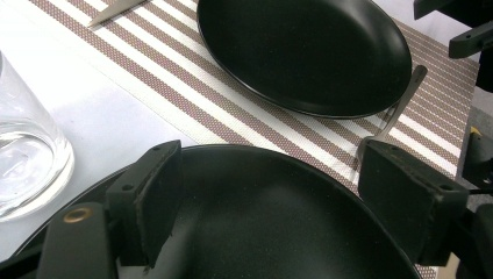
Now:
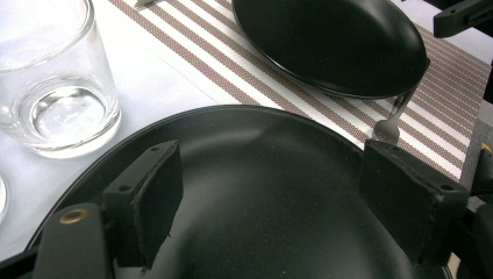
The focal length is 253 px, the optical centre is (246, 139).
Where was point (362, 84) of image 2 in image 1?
[344, 99]
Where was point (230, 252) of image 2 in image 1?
out of view
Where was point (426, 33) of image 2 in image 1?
[408, 30]
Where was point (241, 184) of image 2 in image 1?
[210, 237]
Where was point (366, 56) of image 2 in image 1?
[349, 64]
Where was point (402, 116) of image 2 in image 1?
[392, 131]
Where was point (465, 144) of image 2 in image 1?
[457, 155]
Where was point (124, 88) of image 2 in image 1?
[78, 127]
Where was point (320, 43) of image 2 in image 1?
[298, 54]
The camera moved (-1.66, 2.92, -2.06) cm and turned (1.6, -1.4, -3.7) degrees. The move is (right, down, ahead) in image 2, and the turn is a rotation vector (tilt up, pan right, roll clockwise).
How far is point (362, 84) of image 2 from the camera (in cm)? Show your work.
Match in image 1: (344, 99)
Lens distortion: small
With the camera's turn undone = (344, 99) rotated by (-1.6, 1.4, 3.7) degrees = (353, 112)
Parallax in y = 112 - 84 = 28 px
Pixels from centre = 112 - 139 = -27 px
Depth = (focal length · move down - pixels from centre · move ahead) / parallax = (253 · 2.92 - (-27) · (-2.06)) / 28 = (738.76 - 55.62) / 28 = 683.14 / 28 = 24.4 cm
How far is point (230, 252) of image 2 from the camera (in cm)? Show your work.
Match in image 1: out of view, so can't triangulate
Depth ≈ 13.9 cm
